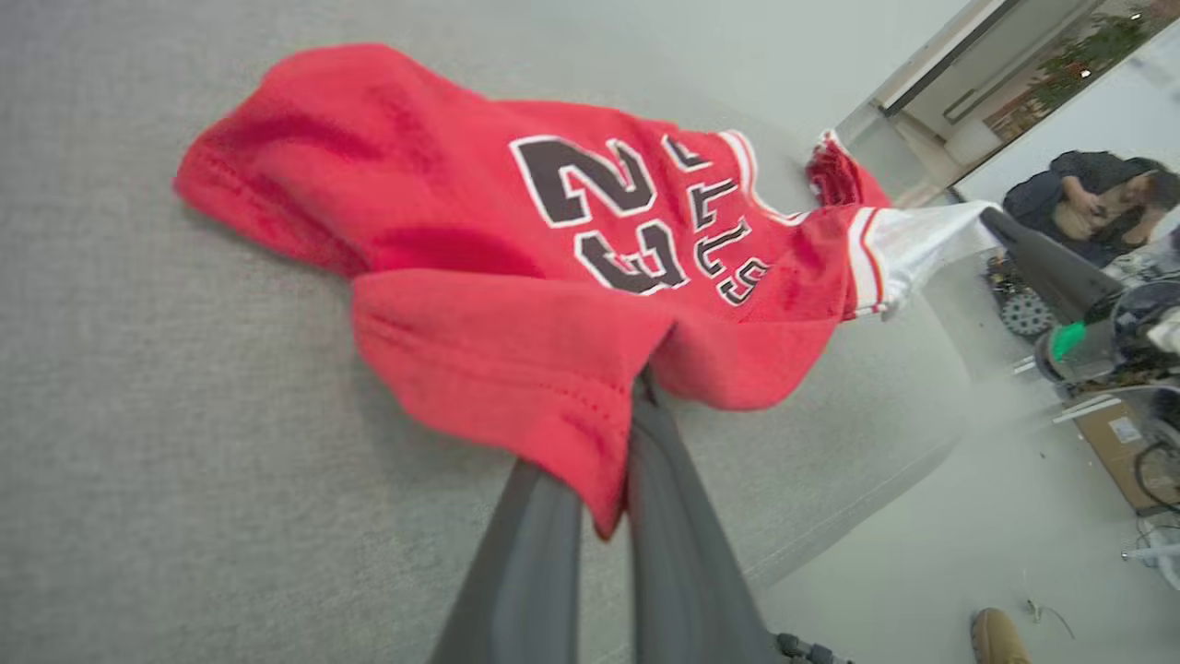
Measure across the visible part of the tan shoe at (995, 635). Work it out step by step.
Actual size: about 9.1 cm
Edge pixels: (972, 635), (1019, 635)
Size in pixels = 1019 - 972 = 47 px
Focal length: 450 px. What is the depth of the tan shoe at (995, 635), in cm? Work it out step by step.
Depth = focal length * actual size / size in pixels = 450 * 9.1 / 47 = 87.1 cm
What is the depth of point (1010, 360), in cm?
196.4
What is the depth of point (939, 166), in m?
3.935
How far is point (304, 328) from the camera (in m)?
0.168
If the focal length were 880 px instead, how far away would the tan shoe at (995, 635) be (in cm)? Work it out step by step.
Depth = focal length * actual size / size in pixels = 880 * 9.1 / 47 = 170.4 cm
